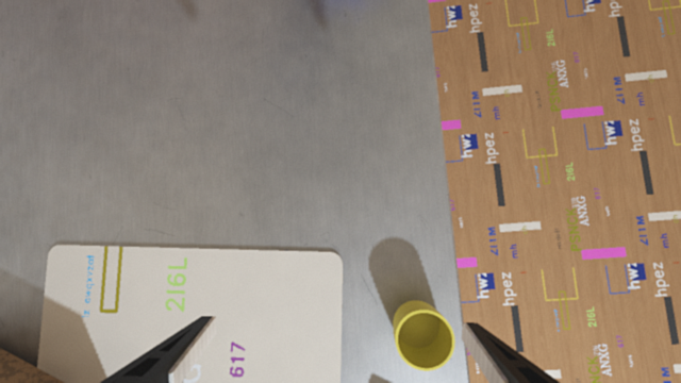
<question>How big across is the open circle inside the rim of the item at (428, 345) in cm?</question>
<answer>about 3 centimetres</answer>
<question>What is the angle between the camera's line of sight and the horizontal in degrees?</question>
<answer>about 84°</answer>
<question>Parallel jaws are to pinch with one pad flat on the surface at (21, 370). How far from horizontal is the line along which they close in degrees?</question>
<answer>about 0°</answer>
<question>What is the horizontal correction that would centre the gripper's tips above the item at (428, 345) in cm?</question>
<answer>about 6 centimetres</answer>
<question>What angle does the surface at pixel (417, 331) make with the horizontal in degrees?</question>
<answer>about 0°</answer>
